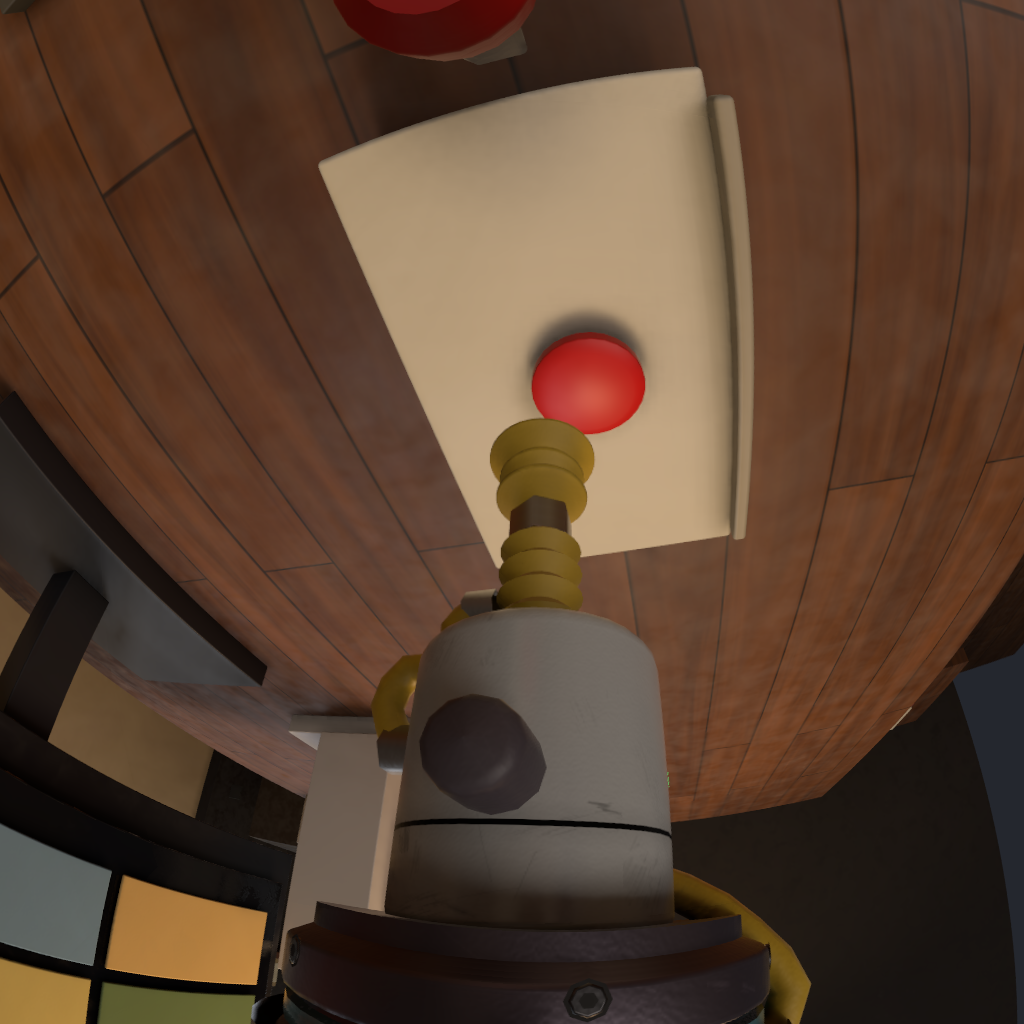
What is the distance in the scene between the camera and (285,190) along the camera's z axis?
8.41 inches

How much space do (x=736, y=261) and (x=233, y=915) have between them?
78.6cm

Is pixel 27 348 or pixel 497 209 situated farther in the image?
pixel 27 348

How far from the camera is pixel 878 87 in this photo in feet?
0.488

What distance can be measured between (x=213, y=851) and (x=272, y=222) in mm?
688

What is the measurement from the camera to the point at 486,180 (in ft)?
0.483

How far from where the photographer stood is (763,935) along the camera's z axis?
4.8 cm

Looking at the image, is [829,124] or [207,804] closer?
[829,124]

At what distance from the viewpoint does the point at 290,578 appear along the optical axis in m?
0.450

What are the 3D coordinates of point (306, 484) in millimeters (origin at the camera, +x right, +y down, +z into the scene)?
(-150, -20, 363)

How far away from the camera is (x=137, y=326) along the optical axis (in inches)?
10.47

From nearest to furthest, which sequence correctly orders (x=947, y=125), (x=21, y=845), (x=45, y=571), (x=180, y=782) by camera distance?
1. (x=947, y=125)
2. (x=21, y=845)
3. (x=45, y=571)
4. (x=180, y=782)

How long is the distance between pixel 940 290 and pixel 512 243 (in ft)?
0.866

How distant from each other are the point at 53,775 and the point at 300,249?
1.715 feet

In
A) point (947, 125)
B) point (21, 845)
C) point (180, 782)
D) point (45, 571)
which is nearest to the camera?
point (947, 125)

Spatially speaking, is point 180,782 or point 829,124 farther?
point 180,782

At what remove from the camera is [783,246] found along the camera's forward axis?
0.222 meters

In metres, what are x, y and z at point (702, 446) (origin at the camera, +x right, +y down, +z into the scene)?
(0.085, -0.029, 0.222)

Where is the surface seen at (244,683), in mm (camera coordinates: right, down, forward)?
(-334, 214, 573)

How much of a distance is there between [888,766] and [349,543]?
203.4 cm

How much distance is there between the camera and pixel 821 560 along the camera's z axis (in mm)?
396

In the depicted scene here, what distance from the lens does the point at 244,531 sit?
1.331 feet

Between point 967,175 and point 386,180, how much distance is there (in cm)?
30.1
